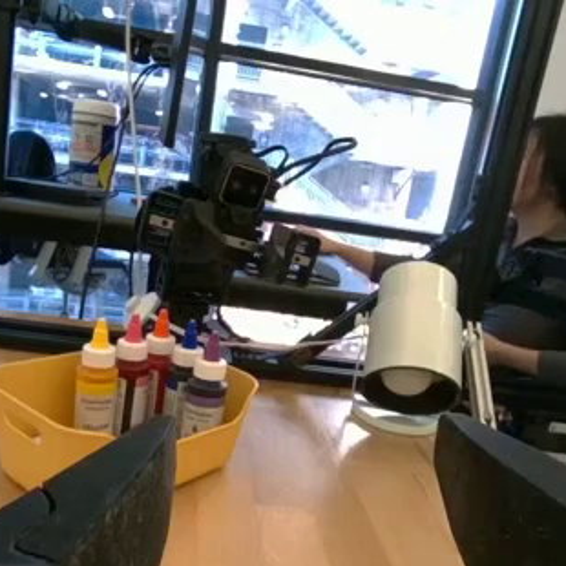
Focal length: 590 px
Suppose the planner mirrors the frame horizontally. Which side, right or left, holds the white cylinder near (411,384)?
left
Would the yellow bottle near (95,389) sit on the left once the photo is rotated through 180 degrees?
no
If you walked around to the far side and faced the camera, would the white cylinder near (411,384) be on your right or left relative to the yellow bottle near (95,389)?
left
